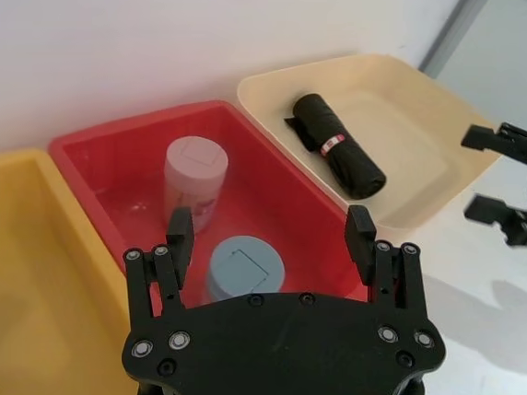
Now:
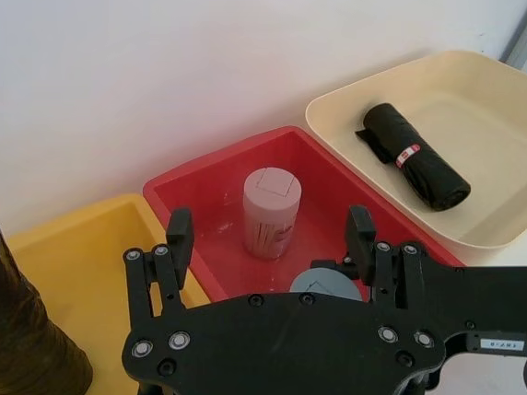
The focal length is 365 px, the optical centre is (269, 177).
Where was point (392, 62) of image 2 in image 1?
[324, 55]
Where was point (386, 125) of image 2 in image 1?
[314, 115]
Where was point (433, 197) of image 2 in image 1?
[353, 185]
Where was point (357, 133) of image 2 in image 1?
[286, 120]
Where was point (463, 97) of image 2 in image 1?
[384, 99]
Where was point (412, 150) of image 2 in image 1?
[337, 140]
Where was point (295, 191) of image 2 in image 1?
[221, 162]
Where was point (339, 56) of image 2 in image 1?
[275, 39]
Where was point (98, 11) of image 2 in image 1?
out of view
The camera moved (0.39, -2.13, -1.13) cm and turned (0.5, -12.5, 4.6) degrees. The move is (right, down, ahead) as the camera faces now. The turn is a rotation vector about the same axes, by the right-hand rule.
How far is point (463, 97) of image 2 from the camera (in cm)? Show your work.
Same point in image 1: (384, 99)
Lens distortion: small
Corrected for the turn = (384, 99) rotated by (-0.5, 12.5, -4.6) degrees = (472, 82)
Shift in y = 82 − 97 = -15 px
Pixels from centre = 82 − 177 = -95 px
Depth = (focal length × move down − pixels from centre × move ahead) ÷ shift = (365 × (-2.13) − (-95) × (-1.13)) ÷ (-15) = (-777.45 − 107.35) ÷ (-15) = -884.8 ÷ (-15) = 59.0 cm
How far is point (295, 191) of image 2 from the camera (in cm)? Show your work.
Same point in image 1: (221, 162)
Lens distortion: small
Corrected for the turn = (221, 162) rotated by (-0.5, 12.5, -4.6) degrees = (300, 166)
Shift in y = 166 − 191 = -25 px
Pixels from centre = 166 − 177 = -11 px
Depth = (focal length × move down − pixels from centre × move ahead) ÷ shift = (365 × (-2.13) − (-11) × (-1.13)) ÷ (-25) = (-777.45 − 12.43) ÷ (-25) = -789.88 ÷ (-25) = 31.6 cm
